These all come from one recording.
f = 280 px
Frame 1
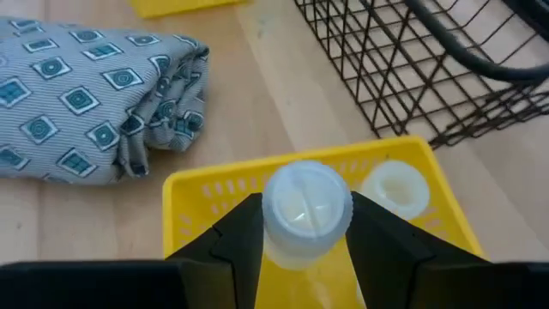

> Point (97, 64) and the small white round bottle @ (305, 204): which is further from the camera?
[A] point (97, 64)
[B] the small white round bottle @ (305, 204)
[A]
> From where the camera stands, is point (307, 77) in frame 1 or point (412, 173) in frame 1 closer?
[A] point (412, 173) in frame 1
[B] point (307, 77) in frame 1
[A]
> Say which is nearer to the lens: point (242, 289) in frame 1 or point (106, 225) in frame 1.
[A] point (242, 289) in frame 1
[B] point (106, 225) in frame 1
[A]
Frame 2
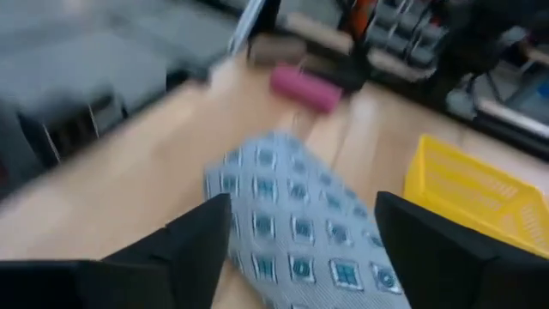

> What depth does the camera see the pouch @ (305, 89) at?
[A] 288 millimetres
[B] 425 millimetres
[B]
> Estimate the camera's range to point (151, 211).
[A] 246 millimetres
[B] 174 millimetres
[A]
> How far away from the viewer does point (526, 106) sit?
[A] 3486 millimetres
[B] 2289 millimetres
[B]
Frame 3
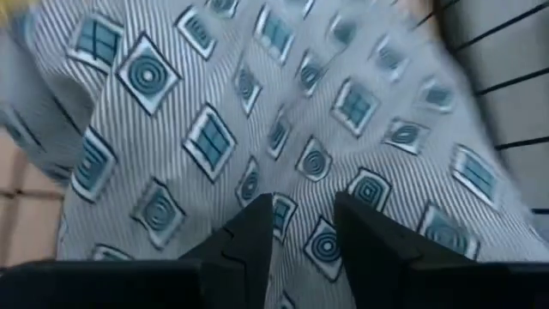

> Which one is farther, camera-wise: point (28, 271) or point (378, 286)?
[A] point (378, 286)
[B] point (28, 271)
[A]
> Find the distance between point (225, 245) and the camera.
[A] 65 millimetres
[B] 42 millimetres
[A]
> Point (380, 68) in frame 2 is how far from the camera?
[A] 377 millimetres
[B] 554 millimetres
[B]
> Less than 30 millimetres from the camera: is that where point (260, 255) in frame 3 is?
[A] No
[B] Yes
[A]
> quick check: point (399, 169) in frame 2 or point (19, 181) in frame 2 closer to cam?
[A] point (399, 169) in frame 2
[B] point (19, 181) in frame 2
[B]
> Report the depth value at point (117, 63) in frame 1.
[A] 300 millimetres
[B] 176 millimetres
[B]
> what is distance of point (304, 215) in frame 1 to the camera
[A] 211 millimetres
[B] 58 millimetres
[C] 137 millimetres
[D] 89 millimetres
[D]
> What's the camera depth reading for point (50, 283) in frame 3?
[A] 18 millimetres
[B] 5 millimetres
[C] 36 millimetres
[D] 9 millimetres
[C]
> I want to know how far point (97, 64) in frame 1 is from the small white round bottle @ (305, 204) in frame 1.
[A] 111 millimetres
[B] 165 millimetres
[B]
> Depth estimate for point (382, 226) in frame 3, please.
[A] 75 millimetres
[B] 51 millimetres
[A]
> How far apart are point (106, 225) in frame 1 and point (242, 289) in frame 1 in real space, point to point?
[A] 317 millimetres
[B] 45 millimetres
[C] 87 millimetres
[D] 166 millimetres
[D]
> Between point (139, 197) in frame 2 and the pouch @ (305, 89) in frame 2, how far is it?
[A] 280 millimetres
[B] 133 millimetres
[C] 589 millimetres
[A]
